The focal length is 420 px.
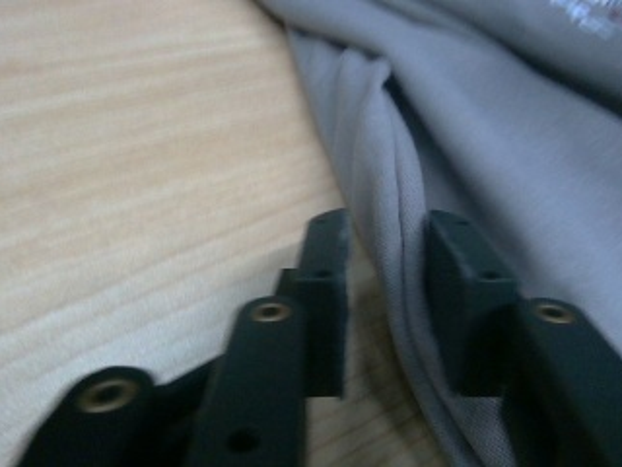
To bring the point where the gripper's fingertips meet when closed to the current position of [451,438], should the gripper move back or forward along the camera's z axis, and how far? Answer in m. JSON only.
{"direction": "back", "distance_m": 0.031}

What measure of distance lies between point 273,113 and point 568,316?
0.120 meters

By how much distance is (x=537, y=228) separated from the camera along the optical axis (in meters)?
0.108

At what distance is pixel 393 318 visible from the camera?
0.093 m

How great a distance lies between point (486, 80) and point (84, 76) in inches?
6.06

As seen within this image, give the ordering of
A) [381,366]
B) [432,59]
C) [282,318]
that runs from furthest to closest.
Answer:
[432,59] > [381,366] > [282,318]

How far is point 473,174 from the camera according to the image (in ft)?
0.400

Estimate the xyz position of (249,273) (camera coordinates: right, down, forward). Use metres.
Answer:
(-0.017, 0.011, 0.122)

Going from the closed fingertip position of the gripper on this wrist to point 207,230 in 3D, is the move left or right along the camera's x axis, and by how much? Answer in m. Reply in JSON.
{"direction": "left", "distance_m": 0.050}

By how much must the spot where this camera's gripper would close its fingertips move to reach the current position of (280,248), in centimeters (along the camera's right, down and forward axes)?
(-2.8, -0.3, 1.4)

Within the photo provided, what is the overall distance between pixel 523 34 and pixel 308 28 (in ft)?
0.292

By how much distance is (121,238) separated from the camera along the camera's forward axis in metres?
0.128

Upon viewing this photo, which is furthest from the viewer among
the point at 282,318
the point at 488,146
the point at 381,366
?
the point at 488,146

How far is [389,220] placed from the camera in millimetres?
101

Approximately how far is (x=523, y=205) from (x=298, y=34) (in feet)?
0.378

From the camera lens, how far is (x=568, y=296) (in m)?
0.098

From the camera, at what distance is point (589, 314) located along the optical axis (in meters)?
0.096

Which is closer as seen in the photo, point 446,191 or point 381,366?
point 381,366

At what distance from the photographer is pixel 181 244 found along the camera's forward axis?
0.417ft

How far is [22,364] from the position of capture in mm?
109

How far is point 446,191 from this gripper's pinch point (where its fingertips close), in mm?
35

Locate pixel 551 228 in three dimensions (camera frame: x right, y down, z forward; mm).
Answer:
(65, -1, 109)

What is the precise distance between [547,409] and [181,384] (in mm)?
53

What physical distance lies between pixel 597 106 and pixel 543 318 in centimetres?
14.1

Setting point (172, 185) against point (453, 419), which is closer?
point (453, 419)

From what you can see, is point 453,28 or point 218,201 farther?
point 453,28

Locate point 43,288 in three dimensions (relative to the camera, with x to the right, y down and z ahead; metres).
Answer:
(-0.071, 0.015, 0.119)
